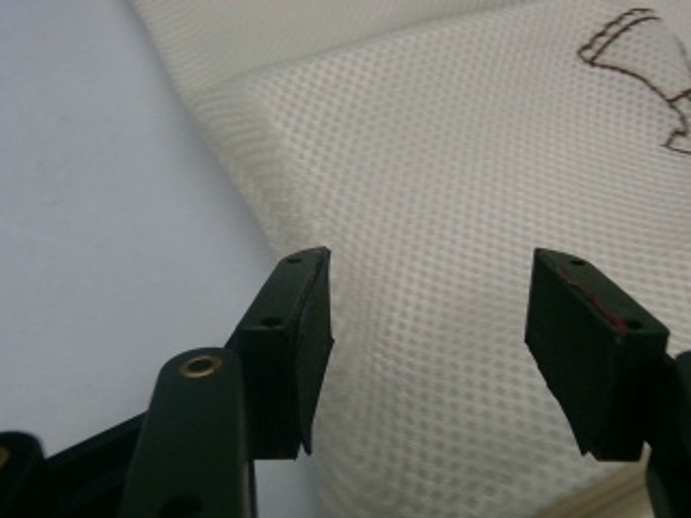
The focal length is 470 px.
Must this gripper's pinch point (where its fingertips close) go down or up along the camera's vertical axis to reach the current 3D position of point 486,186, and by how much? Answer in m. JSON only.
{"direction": "up", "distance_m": 0.035}

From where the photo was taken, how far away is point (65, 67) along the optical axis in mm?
237

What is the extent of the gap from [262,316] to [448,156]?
0.418ft

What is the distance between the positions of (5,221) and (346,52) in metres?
0.144

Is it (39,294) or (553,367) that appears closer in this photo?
(553,367)

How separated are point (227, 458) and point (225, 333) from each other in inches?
3.98

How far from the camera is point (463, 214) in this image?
0.554 feet

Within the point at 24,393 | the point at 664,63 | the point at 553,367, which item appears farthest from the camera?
the point at 664,63

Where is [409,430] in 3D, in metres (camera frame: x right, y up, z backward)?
(0.015, -0.041, -0.111)

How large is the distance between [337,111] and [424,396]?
0.115m

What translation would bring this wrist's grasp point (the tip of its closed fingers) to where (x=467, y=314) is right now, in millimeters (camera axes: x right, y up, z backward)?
(18, -9, -30)

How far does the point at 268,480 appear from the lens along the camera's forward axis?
0.359ft

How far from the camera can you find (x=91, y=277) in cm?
16.7

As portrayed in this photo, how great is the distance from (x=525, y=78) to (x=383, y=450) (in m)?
0.167

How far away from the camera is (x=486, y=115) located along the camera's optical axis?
190 millimetres

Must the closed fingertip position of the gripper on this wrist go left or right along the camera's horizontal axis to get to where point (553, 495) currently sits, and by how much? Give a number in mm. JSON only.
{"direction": "right", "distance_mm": 24}

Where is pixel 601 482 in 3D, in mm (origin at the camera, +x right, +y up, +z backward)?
(54, -47, -94)

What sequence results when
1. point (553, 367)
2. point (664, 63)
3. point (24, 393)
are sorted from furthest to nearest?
point (664, 63), point (24, 393), point (553, 367)

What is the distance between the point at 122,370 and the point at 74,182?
88mm

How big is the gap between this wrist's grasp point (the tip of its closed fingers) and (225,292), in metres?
0.076

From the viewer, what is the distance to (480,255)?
160 millimetres

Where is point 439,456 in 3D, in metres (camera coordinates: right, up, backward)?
(0.021, -0.045, -0.105)

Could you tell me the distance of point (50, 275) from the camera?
16.9cm

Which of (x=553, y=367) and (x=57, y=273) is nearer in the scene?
(x=553, y=367)

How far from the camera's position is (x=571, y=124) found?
18.7cm

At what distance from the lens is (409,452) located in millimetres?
106
